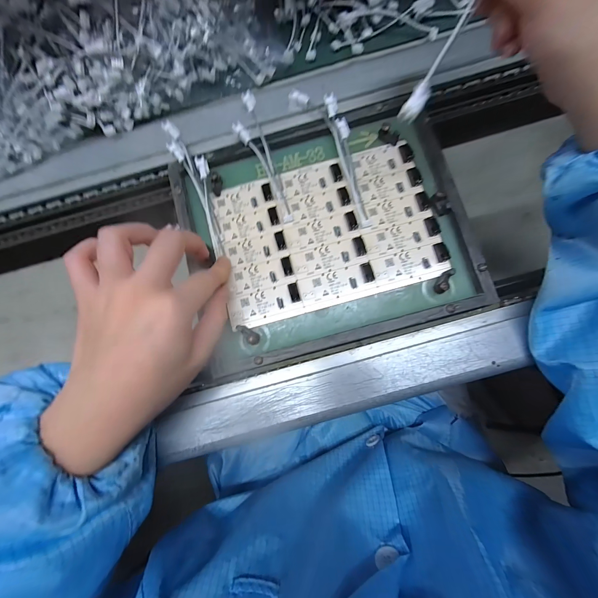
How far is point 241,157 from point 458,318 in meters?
0.24

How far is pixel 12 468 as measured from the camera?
0.14m

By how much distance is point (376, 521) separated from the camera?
254 millimetres

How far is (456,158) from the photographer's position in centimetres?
37.5

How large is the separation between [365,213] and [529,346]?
0.17 m

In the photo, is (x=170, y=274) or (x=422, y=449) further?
(x=422, y=449)

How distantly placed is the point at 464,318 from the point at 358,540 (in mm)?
206

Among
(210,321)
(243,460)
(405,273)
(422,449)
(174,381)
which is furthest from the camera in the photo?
(243,460)

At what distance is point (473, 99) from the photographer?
0.29 meters

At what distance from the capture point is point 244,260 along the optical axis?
0.26m

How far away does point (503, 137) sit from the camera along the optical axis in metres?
0.34

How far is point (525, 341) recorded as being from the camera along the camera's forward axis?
219 mm

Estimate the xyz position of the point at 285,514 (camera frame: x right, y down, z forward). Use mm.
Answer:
(-13, 213, 281)

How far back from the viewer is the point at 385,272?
24.6cm

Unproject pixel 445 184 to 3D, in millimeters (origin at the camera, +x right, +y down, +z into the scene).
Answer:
(127, -99, 246)

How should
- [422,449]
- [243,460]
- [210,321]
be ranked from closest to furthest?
[210,321], [422,449], [243,460]

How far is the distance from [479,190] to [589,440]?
0.955 feet

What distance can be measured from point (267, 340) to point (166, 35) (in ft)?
0.90

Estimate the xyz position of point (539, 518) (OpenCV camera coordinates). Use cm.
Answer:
(20.1, 18.3, 23.7)

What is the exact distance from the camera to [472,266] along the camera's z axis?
0.24 m

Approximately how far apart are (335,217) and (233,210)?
0.09m

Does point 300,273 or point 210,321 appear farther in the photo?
point 300,273

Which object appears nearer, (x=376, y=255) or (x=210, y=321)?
(x=210, y=321)
